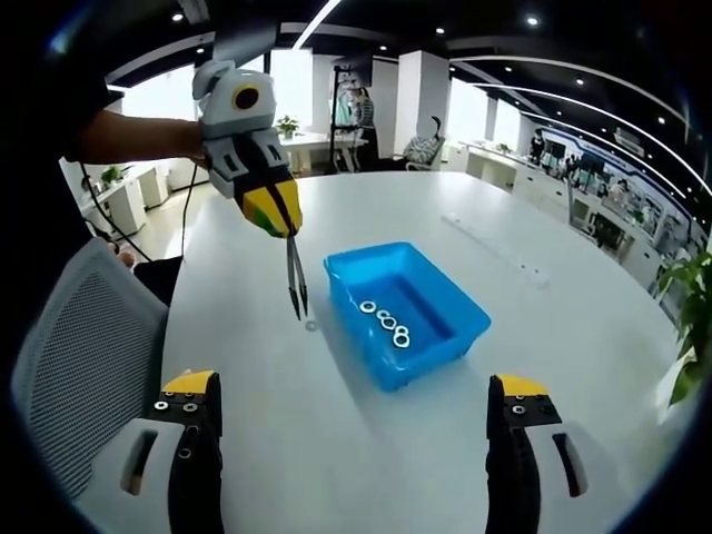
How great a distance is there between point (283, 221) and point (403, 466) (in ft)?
0.723

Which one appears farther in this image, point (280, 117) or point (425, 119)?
point (425, 119)

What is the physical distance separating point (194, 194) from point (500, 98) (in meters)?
6.813

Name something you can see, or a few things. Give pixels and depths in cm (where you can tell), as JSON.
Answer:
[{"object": "washer", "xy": [313, 325], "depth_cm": 26.1}, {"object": "grey mesh chair", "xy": [78, 346]}, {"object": "tweezers", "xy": [297, 279]}, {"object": "container", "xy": [445, 323], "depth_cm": 26.0}]

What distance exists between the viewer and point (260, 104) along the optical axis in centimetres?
16.8

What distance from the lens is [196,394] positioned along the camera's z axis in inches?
2.92

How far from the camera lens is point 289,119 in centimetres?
256.5

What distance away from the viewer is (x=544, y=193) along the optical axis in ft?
5.717

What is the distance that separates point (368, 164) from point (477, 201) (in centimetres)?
194.6

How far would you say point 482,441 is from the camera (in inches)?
5.87

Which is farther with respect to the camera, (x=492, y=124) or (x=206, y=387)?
(x=492, y=124)

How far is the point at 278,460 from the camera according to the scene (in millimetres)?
137

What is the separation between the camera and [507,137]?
14.049ft

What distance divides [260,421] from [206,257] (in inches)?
12.50

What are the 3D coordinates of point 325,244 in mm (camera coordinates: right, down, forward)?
(-56, -48, 408)

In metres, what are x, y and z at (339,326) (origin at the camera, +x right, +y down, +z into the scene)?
(-0.020, 0.062, 0.262)

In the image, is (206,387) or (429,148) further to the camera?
(429,148)

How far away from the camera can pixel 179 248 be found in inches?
68.86
